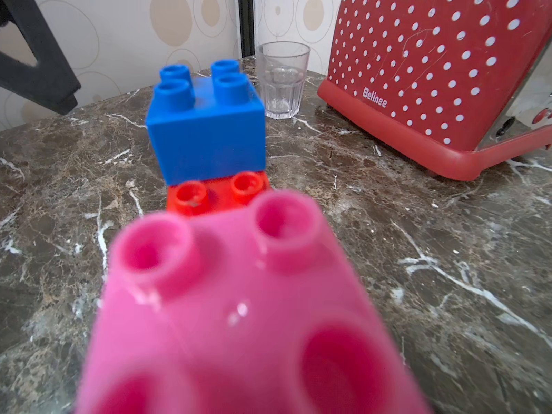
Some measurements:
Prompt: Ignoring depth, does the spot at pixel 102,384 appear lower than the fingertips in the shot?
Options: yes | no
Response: yes

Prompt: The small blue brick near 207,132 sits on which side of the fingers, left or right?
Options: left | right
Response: left

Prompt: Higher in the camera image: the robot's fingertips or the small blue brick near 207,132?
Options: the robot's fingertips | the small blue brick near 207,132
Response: the small blue brick near 207,132

